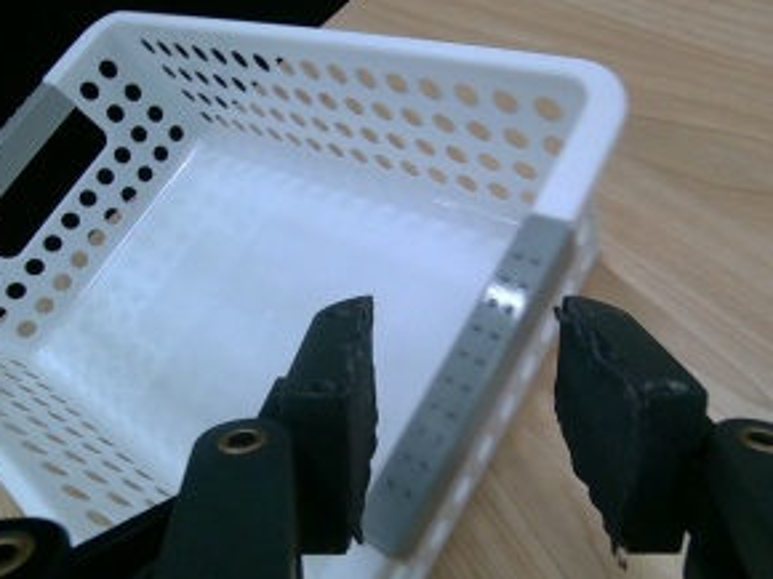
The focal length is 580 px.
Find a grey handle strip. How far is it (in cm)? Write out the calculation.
Location: (419, 473)
Edge pixels: (377, 545), (561, 226)
Apparent span = √((561 - 377)² + (545 - 226)²) = 368 px
Actual span ≈ 7.9 cm
Distance = focal length × actual span / apparent span = 580 × 7.9 / 368 = 12.5 cm
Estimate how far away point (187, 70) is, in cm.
27.7
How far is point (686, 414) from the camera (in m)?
0.071
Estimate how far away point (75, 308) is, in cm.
30.4
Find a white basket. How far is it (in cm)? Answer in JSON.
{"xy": [355, 166], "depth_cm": 26.4}
